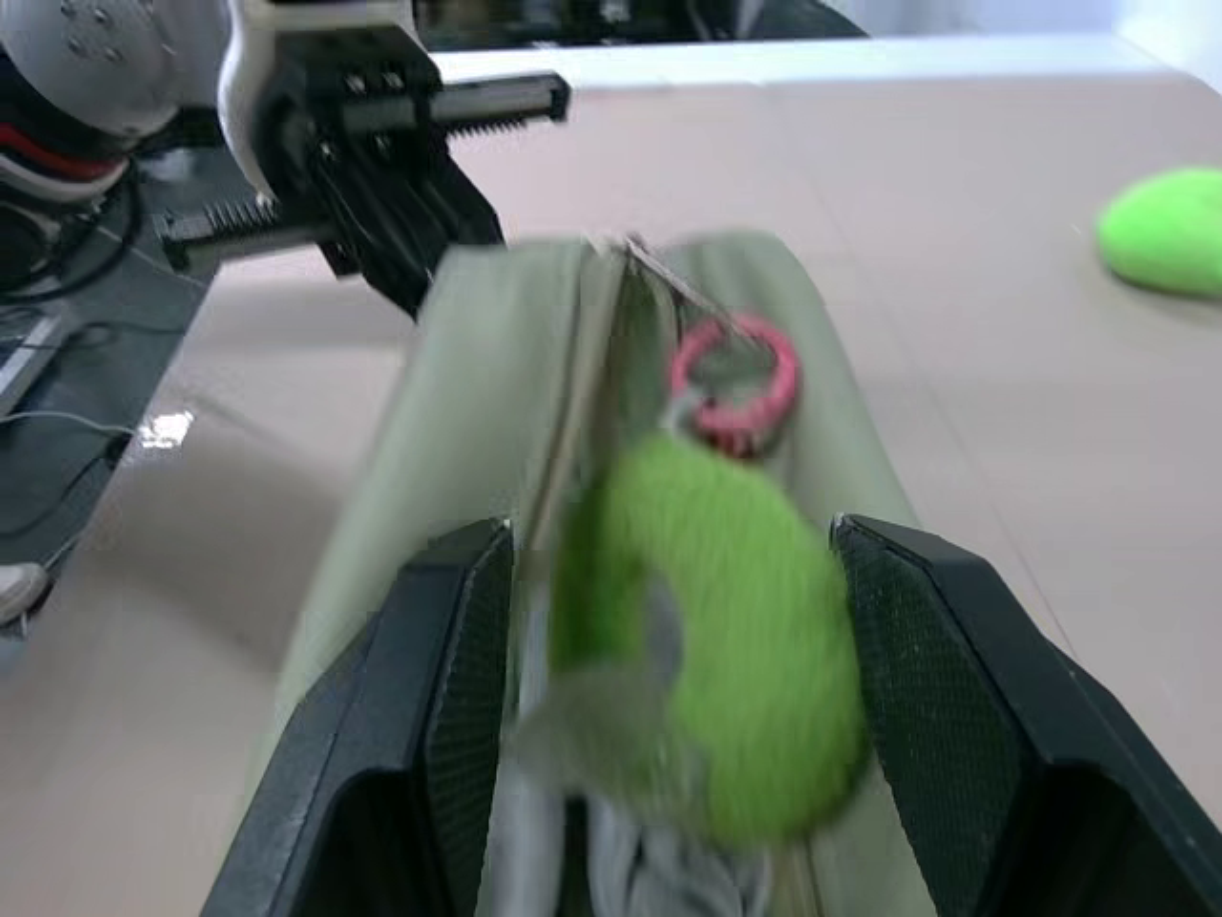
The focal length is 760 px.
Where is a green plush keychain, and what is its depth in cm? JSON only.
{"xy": [1159, 234], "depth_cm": 40.5}
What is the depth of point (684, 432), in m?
0.12
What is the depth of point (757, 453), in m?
0.12
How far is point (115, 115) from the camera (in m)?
0.26
